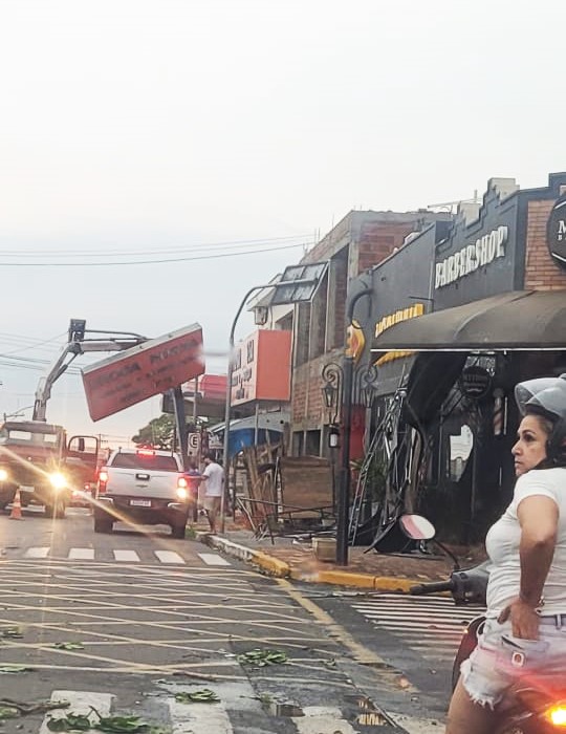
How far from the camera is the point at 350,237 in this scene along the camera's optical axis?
28.9m

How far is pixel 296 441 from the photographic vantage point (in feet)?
113

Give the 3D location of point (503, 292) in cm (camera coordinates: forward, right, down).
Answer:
(1750, 325, -110)

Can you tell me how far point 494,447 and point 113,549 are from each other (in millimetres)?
6329

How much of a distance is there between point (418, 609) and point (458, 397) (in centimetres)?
724

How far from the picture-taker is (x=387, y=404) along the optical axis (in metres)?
24.0

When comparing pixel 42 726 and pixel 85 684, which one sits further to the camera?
pixel 85 684

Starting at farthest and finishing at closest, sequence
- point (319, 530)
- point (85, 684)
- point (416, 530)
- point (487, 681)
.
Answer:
point (319, 530), point (85, 684), point (416, 530), point (487, 681)

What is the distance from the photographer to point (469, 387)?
59.6 ft

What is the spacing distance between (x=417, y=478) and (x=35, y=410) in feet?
69.8

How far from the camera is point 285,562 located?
55.2 feet

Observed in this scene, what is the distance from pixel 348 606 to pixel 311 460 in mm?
10622

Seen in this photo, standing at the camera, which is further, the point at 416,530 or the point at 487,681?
the point at 416,530

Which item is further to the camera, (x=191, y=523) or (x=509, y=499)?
(x=191, y=523)

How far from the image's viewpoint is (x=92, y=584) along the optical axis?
1377 cm

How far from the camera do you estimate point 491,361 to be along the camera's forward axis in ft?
59.9

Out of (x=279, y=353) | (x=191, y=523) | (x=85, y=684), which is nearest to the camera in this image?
(x=85, y=684)

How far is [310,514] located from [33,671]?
15.7m

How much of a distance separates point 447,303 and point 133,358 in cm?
1337

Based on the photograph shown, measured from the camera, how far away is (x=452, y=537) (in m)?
19.8

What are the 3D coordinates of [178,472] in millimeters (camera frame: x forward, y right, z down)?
(24406, -2139, 2161)

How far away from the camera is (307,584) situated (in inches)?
599

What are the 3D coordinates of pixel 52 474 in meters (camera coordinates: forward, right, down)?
(29.47, -5.70, 2.66)
